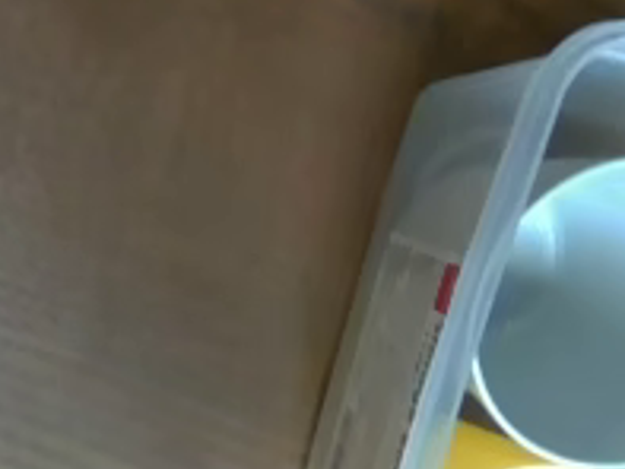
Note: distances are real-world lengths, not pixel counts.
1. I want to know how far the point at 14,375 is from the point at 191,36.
It's about 11.6 cm.
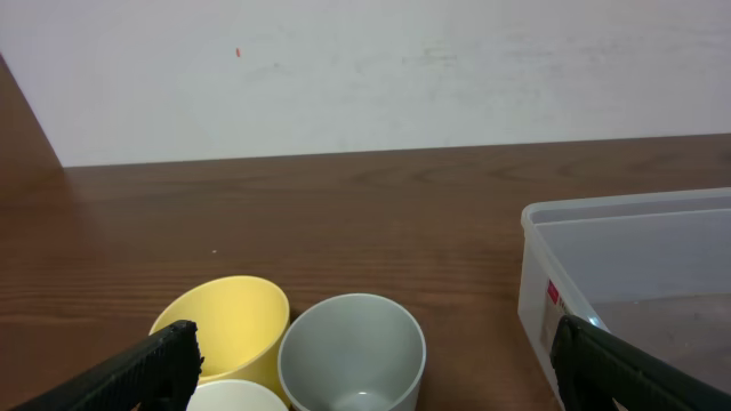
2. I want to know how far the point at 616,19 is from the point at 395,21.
It's about 29.7 cm.
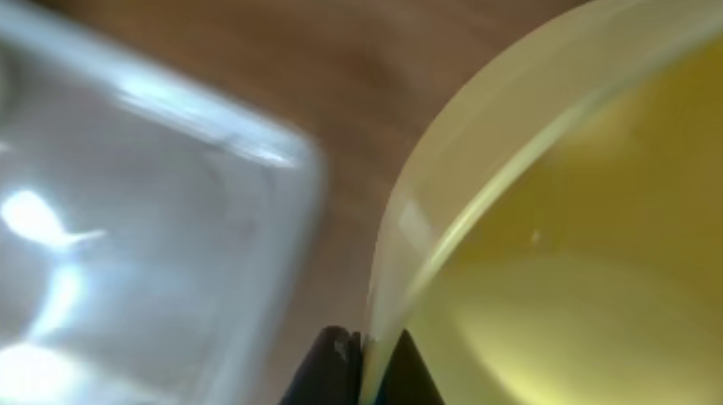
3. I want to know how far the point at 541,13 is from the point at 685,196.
It's about 25.0 cm.
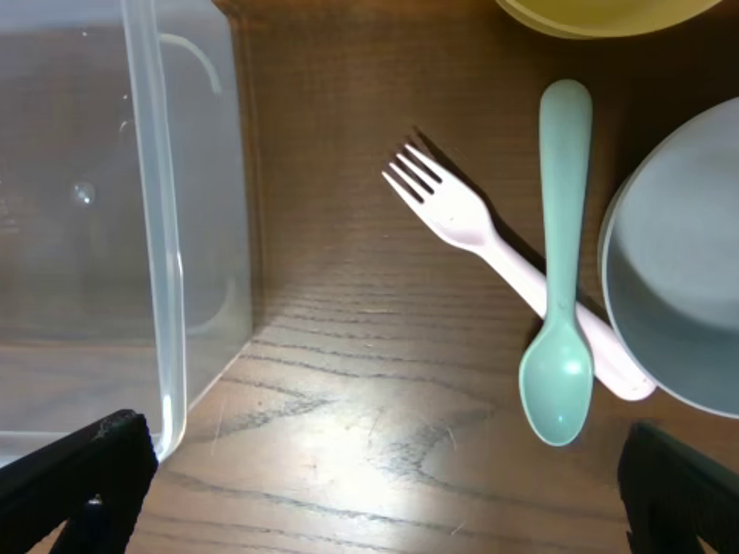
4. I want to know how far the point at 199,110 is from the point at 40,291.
It's about 13.2 cm.
